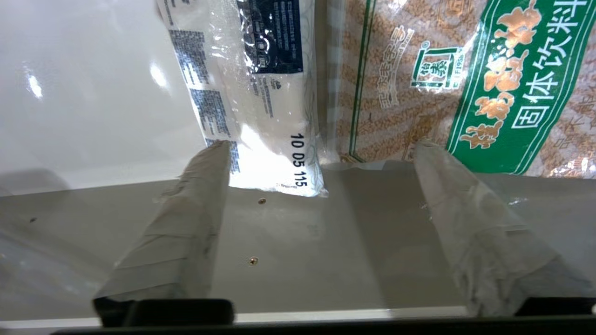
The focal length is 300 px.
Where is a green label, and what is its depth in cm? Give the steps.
Pixel: (443, 75)
Endpoints: (416, 62), (462, 72)
Size in the image = sqrt((462 - 416)^2 + (72 - 62)^2) = 47 px
Actual size: about 3.1 cm
Depth = focal length * actual size / size in the image = 300 * 3.1 / 47 = 19.8 cm
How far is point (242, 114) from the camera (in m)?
0.219
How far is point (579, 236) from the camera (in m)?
0.220
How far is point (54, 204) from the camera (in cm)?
33.6
